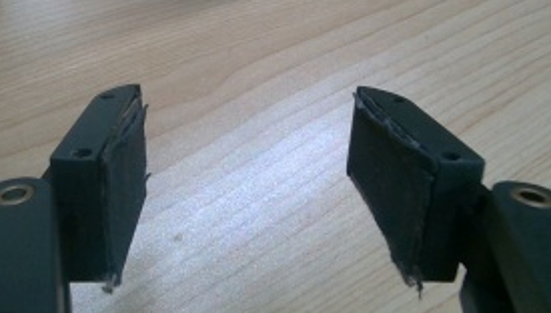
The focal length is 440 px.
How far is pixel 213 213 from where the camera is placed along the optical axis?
153 mm

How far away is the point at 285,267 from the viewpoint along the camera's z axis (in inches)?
5.94

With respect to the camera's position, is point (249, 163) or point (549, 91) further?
point (549, 91)

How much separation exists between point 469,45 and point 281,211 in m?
0.145

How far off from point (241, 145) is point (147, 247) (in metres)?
0.053

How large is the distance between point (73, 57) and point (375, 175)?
133 millimetres

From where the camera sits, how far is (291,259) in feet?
0.502

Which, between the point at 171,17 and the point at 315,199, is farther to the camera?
the point at 171,17

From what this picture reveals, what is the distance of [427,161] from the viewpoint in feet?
0.269

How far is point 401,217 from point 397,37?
155mm

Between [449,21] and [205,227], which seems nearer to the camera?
[205,227]

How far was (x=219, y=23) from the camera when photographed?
199 millimetres

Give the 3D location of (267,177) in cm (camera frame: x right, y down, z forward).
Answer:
(-0.4, 0.8, 16.6)

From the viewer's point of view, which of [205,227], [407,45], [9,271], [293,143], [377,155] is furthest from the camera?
[407,45]

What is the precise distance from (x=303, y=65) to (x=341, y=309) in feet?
0.343

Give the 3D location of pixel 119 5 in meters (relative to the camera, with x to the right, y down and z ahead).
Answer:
(-0.072, -0.070, 0.189)

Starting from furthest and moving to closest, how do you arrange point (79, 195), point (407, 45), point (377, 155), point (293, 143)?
point (407, 45) > point (293, 143) > point (377, 155) > point (79, 195)

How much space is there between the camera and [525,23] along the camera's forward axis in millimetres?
256

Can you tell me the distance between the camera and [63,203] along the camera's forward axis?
7.5 cm

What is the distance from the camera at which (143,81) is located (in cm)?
17.2

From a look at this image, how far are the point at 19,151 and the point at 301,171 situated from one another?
10.4cm

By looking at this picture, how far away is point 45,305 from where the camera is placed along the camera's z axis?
5.1cm

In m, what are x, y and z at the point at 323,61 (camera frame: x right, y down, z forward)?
(0.022, -0.044, 0.203)
